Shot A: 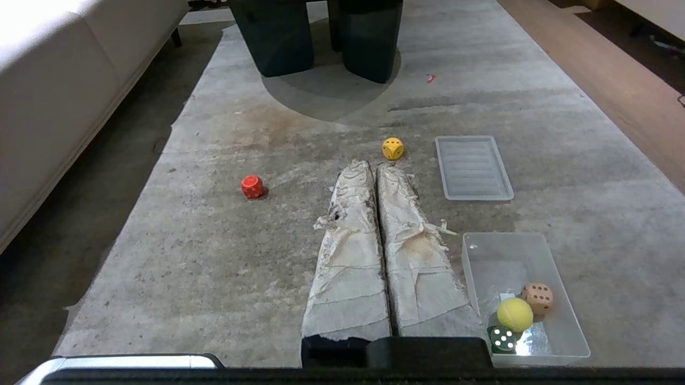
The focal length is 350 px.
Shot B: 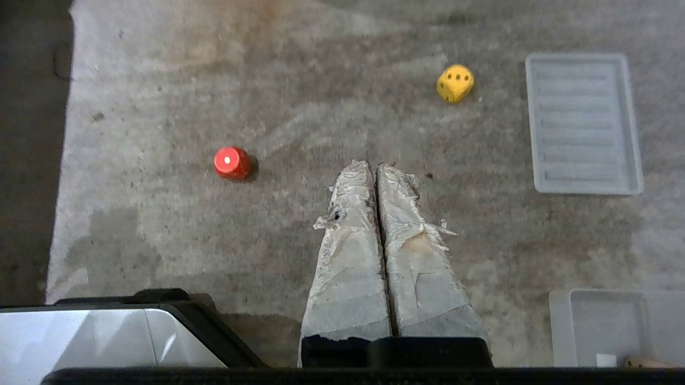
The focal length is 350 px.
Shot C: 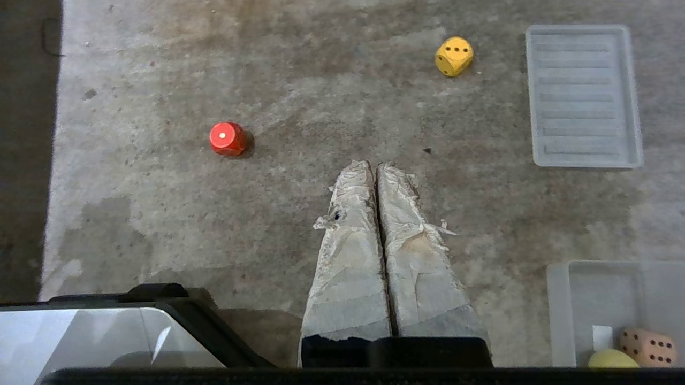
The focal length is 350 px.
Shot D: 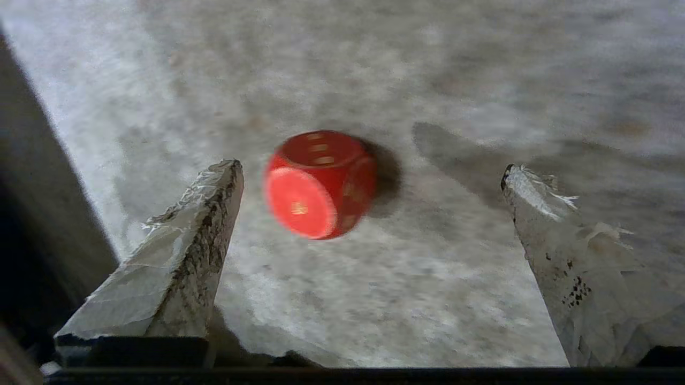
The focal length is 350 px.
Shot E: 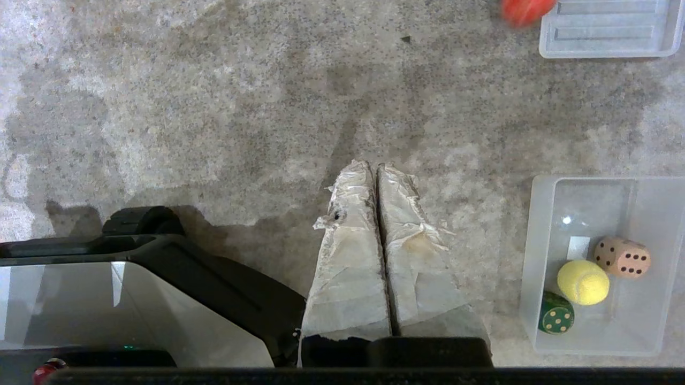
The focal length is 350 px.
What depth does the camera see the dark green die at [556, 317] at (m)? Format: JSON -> {"answer_m": 0.529}
